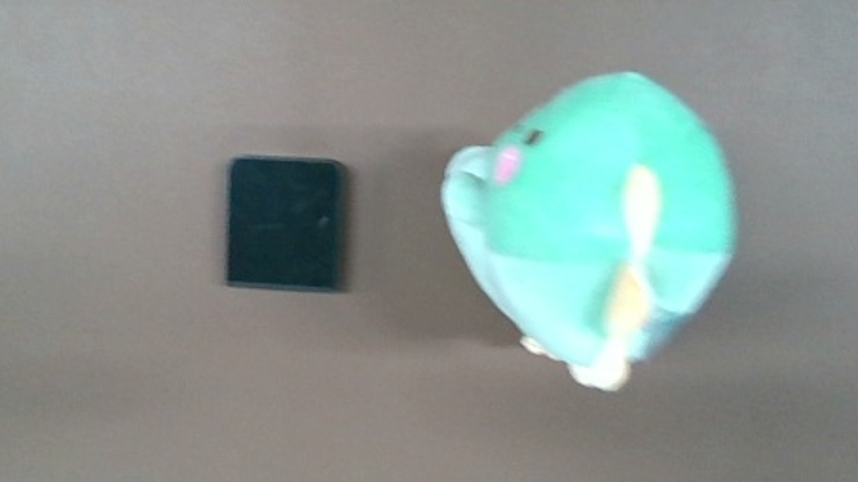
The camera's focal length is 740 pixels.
Planning a pinch grasp on the phone: how wide is it, in centimetres?
=> 7.9
How far away does the phone sit from the point where this was shot, in centimetres?
=> 47.2
